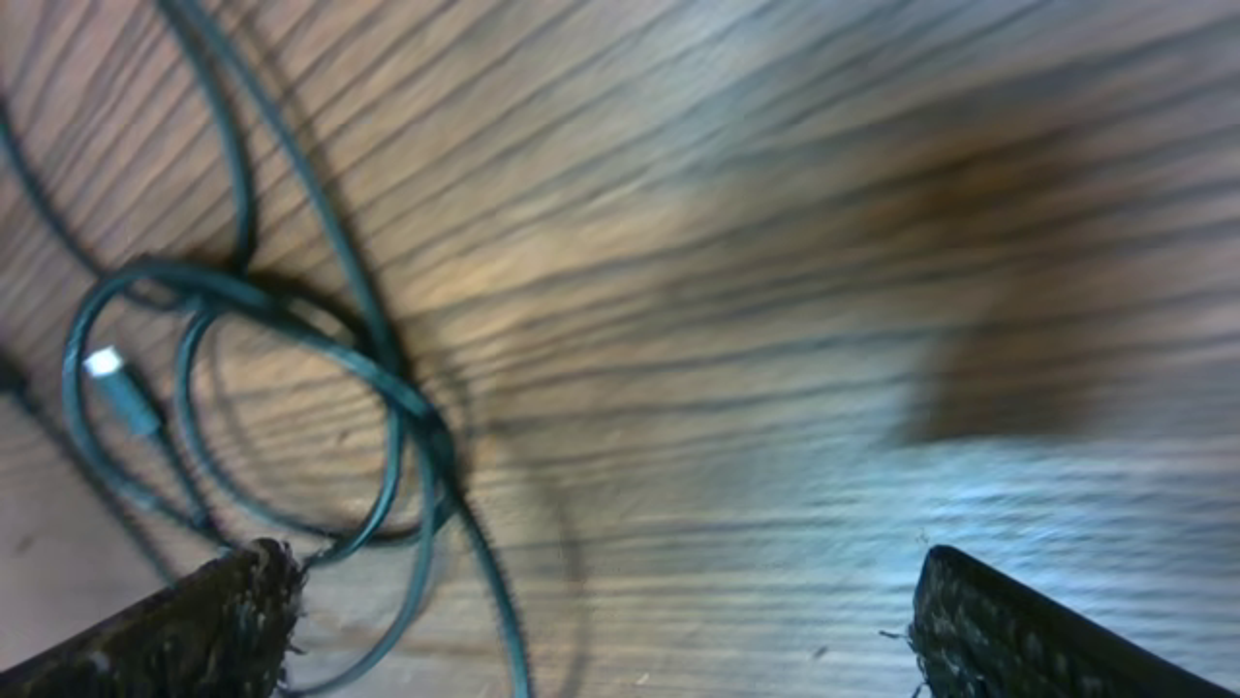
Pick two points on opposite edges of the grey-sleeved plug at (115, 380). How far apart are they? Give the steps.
Actual size: about 3.3 cm
Opposite edges: (95, 351), (153, 433)
Size in pixels = sqrt((153 - 95)^2 + (433 - 351)^2) = 100 px
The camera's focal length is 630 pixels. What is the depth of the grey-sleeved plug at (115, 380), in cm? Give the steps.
Depth = focal length * actual size / size in pixels = 630 * 3.3 / 100 = 20.8 cm
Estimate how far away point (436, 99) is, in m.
0.128
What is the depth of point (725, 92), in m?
0.106
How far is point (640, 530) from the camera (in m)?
0.146
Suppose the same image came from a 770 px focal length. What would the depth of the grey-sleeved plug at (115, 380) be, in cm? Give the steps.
Depth = focal length * actual size / size in pixels = 770 * 3.3 / 100 = 25.4 cm
